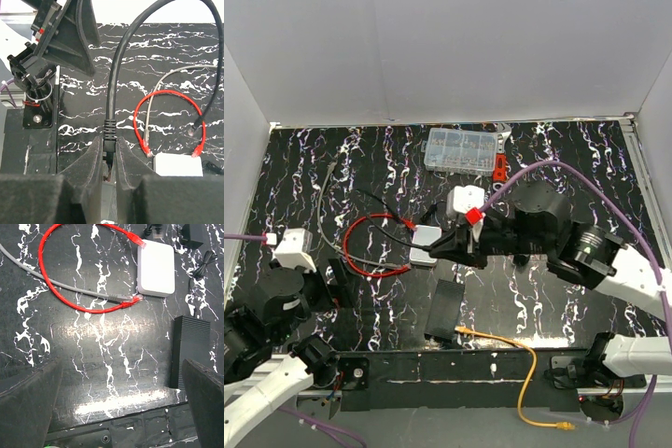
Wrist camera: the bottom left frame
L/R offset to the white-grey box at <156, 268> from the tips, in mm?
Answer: right: 63 mm
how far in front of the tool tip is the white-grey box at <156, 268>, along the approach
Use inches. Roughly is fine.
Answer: approximately 11 in
